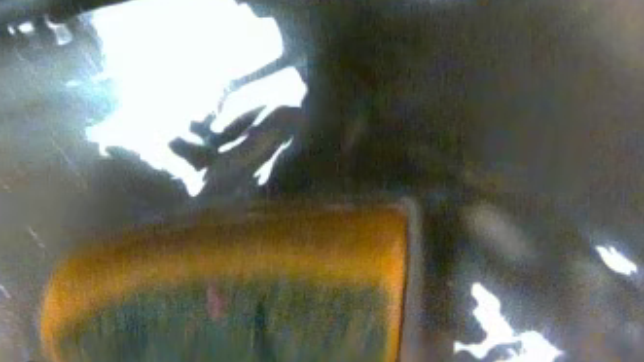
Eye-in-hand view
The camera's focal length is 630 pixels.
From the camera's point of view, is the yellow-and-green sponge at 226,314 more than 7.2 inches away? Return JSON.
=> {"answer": false}
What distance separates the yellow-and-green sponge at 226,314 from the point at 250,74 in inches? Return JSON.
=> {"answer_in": 1.5}
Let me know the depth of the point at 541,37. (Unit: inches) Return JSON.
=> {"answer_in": 3.8}
